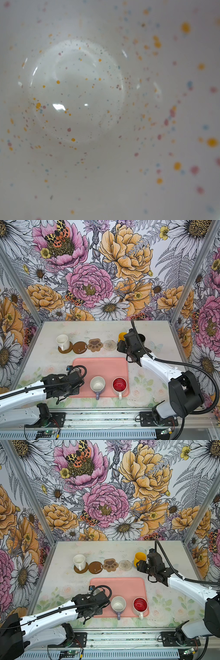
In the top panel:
Tell me the distance between the camera and the spot at pixel <87, 214>. A rough figure will do. -> 6 cm
camera to the spot at pixel <75, 190> distance pls
A rough figure will do. -> 7 cm
please estimate depth for the spot at pixel <69, 209>
A rough figure will do. -> 6 cm
Next, the distance between the spot at pixel <9, 219> and the spot at pixel <75, 190>. A rough figure will do. -> 3 cm
